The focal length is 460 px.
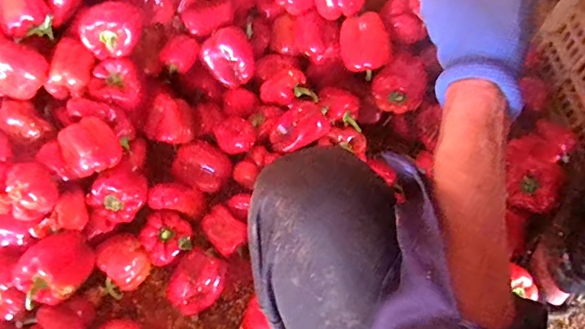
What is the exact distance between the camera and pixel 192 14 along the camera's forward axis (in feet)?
2.69

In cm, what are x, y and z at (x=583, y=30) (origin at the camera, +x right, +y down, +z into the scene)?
(47.4, -22.0, 75.9)

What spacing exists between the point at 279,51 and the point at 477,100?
613 mm

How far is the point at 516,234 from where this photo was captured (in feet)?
2.40

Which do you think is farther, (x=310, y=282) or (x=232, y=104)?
(x=232, y=104)

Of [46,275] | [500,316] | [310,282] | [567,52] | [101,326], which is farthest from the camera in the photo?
[567,52]

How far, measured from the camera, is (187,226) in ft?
2.44

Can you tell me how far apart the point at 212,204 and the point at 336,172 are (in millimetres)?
498

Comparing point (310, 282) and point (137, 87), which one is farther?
point (137, 87)

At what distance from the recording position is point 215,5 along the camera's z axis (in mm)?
832

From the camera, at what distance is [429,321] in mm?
269

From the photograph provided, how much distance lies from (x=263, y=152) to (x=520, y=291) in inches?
17.28

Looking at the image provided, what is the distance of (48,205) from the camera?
0.66 metres

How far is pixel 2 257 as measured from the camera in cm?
67.7

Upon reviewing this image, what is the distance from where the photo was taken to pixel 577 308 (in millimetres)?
769

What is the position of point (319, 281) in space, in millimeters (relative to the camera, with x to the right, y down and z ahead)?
(18, 81, 321)

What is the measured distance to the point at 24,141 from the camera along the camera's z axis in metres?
0.68

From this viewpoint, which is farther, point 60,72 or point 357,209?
point 60,72

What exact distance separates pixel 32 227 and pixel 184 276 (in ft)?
0.76

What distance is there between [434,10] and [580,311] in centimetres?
65.7

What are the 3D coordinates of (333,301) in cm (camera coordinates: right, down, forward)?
(2.8, 9.4, 31.8)

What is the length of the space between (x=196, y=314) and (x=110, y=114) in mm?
349

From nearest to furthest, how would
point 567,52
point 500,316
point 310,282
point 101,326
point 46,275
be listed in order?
point 500,316, point 310,282, point 46,275, point 101,326, point 567,52
